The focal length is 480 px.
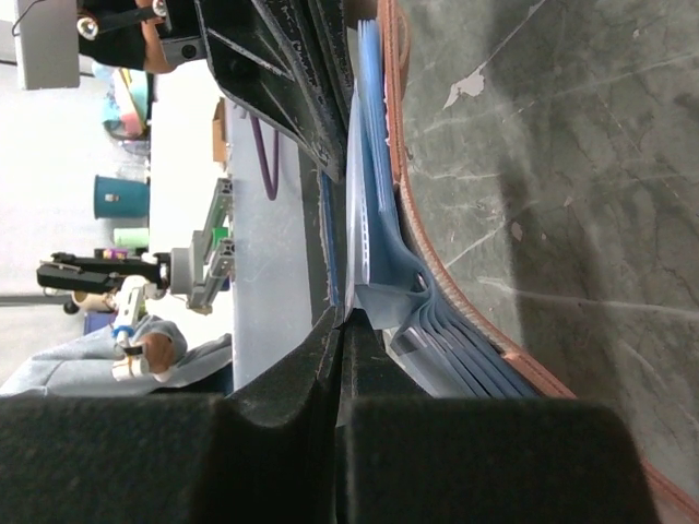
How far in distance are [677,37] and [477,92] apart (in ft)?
0.32

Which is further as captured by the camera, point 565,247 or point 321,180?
point 321,180

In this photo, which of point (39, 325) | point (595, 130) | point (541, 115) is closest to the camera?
point (595, 130)

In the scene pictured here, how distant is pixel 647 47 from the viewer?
0.484 ft

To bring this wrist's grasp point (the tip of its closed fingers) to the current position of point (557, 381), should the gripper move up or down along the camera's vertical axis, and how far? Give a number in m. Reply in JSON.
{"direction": "down", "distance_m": 0.026}

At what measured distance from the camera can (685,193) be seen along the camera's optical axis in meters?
0.14

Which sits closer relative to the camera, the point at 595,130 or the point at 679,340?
the point at 679,340

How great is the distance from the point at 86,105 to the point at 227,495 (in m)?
3.44

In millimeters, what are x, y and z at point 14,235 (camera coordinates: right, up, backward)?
(-1842, 148, -2639)

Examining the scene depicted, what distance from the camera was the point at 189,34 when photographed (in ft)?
0.65

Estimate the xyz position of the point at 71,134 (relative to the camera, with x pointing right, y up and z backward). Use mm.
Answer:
(-1658, 761, -2853)

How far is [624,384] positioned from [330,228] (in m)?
0.28

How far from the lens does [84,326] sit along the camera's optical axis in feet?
8.60

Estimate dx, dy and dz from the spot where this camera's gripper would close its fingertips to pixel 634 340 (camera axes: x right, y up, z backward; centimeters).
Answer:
(9.3, -0.7, 0.0)

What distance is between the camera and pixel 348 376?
9.0 centimetres

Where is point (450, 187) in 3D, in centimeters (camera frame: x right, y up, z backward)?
(5.3, 3.9, -24.5)

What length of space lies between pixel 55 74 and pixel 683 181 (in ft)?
3.62

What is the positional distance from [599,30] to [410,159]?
5.23 inches

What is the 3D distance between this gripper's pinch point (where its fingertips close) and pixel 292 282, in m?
0.35

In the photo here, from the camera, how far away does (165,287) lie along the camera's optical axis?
3.618 ft

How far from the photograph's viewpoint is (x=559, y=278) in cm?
17.8

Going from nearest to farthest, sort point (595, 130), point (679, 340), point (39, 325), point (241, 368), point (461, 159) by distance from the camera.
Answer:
point (679, 340) → point (595, 130) → point (461, 159) → point (241, 368) → point (39, 325)

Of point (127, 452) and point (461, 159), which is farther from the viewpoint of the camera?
point (461, 159)

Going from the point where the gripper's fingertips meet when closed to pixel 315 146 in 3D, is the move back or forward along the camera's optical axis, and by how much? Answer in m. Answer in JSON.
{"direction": "forward", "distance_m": 0.021}

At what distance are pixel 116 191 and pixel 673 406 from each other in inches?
112.35

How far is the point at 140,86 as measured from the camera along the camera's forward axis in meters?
2.89

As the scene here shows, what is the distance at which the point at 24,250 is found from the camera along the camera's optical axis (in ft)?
8.65
